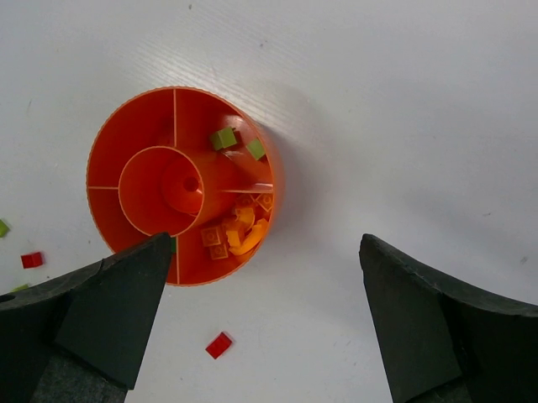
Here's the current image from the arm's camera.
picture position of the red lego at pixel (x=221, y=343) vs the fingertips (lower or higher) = Lower.
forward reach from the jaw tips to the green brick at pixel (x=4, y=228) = 132mm.
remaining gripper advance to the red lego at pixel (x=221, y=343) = 24mm.
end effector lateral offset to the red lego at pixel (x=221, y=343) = 52mm left.
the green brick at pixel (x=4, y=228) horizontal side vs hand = Left.
